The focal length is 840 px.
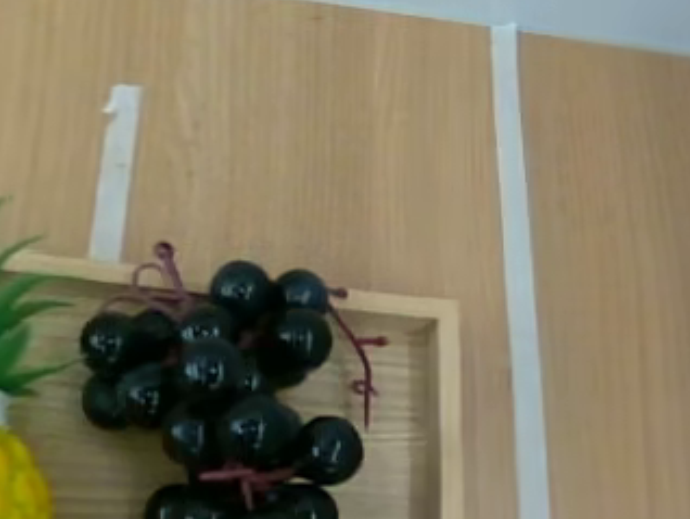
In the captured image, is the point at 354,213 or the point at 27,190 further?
the point at 354,213

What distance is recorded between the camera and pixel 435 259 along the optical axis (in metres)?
0.357

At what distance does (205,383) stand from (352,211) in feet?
0.438

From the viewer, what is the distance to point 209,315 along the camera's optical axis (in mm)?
274

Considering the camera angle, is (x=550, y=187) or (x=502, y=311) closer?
(x=502, y=311)

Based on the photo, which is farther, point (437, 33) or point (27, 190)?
point (437, 33)

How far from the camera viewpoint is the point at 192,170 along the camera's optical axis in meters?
0.352

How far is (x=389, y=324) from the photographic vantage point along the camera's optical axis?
0.316 m

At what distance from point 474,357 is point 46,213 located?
0.179m

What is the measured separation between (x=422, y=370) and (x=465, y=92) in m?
0.145

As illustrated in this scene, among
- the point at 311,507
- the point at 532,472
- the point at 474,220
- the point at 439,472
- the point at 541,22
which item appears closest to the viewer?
the point at 311,507

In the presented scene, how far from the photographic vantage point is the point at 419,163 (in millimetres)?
378

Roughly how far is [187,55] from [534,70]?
0.163 metres

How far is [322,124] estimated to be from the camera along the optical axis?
377mm

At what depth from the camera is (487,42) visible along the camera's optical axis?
418mm

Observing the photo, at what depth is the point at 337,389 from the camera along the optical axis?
0.311 metres

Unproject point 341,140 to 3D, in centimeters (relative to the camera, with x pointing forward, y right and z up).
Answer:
(37.5, -0.2, 5.1)

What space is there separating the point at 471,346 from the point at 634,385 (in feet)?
0.231

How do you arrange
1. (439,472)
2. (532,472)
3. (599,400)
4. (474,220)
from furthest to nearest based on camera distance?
(474,220), (599,400), (532,472), (439,472)

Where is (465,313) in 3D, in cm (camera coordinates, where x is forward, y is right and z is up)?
(34.7, 4.9, -2.3)

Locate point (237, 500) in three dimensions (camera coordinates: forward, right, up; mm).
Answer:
(246, -32, -73)

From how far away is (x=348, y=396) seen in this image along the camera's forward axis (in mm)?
311

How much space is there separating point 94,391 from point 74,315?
38 mm
